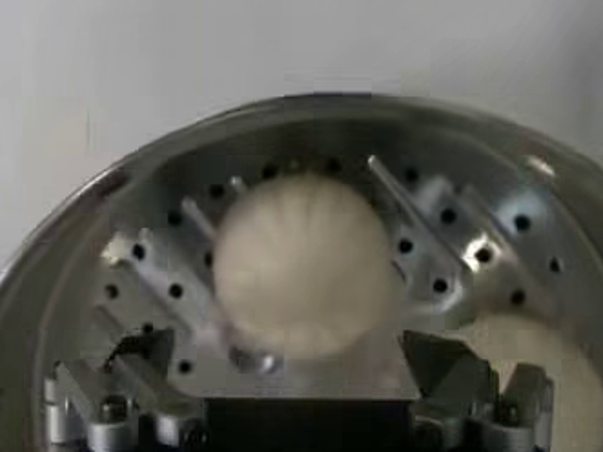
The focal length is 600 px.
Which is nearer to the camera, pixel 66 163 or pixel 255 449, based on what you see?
pixel 255 449

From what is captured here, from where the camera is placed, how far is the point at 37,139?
1.313ft

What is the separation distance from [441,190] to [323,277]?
0.253 feet

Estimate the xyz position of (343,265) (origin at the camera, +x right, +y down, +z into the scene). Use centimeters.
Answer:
(1.5, 1.5, 22.7)

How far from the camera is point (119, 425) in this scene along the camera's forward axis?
0.465 ft

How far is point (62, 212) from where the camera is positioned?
0.188 m

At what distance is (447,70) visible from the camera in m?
0.401

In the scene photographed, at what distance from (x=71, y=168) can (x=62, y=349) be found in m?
0.171

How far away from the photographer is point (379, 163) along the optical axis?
26.4 cm

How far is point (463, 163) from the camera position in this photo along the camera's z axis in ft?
0.861

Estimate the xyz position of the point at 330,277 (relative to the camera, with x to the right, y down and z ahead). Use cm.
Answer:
(1.0, 1.9, 22.6)

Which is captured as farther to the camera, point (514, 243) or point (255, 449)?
point (514, 243)

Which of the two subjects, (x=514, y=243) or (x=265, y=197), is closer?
(x=265, y=197)

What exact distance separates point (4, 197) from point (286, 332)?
27.7 cm

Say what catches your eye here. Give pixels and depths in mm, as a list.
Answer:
- bun [305,267]: 225 mm

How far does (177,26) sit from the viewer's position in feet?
1.274

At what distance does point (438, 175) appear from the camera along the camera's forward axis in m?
0.266

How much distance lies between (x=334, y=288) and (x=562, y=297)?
11.8 cm
